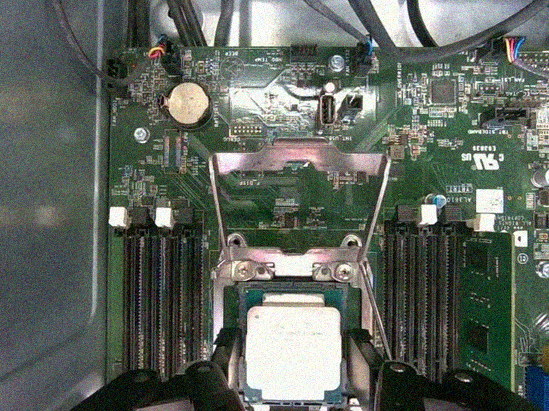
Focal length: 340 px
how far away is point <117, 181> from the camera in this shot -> Roughly 16.5cm.
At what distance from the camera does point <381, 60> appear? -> I'd say 16.4cm.
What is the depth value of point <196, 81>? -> Estimated at 16.5cm.
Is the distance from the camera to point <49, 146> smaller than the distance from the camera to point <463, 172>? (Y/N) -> Y.
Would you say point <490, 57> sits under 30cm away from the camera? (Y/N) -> Y.
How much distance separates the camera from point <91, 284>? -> Roughly 15.6cm from the viewpoint.
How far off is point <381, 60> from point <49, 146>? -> Straight line: 15.0cm.
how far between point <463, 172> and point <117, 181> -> Around 16.7cm.
